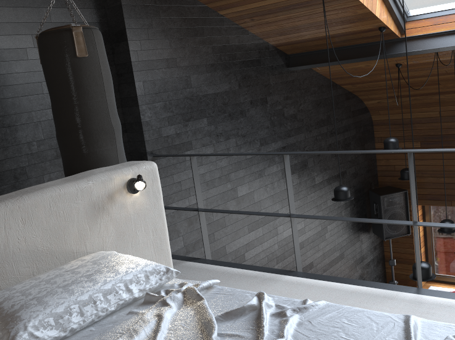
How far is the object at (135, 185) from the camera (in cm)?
284.9
